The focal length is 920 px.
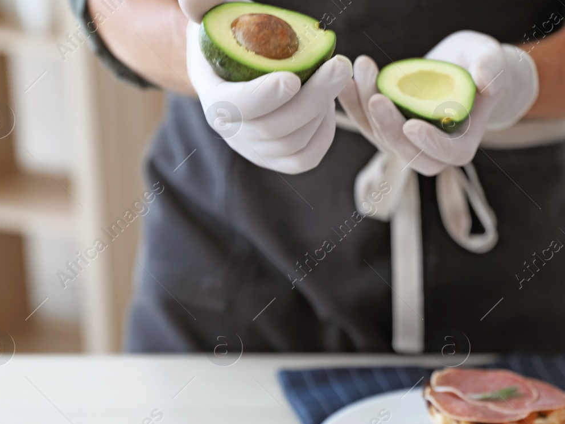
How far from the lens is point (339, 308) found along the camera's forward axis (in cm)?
111

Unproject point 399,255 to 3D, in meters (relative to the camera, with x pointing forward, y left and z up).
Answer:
(1.07, -0.14, -0.05)

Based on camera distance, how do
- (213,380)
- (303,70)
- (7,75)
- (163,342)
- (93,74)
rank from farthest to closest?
(7,75)
(93,74)
(163,342)
(213,380)
(303,70)

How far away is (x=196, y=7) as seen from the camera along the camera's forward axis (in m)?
0.69

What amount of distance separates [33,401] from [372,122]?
46 cm

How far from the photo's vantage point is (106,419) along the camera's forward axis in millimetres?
893

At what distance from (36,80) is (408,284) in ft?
5.41

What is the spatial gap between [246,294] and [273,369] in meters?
0.15

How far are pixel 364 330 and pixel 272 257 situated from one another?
0.47ft

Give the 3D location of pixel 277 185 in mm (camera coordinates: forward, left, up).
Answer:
(1107, 5, 31)

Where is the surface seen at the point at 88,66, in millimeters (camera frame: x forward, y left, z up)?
(1952, 401, 301)

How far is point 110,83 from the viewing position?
2.01 m

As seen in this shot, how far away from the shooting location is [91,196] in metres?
2.05

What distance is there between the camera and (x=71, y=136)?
2288mm

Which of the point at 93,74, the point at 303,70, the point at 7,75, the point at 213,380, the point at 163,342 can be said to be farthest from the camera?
the point at 7,75

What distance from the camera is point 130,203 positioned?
210 cm

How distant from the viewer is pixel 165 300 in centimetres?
115

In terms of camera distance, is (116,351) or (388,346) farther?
(116,351)

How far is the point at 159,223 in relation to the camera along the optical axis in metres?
1.19

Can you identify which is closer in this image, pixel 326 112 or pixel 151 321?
pixel 326 112

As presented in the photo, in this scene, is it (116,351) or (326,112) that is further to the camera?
(116,351)

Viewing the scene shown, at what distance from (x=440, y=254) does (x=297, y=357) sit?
21 centimetres

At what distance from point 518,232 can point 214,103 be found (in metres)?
0.55
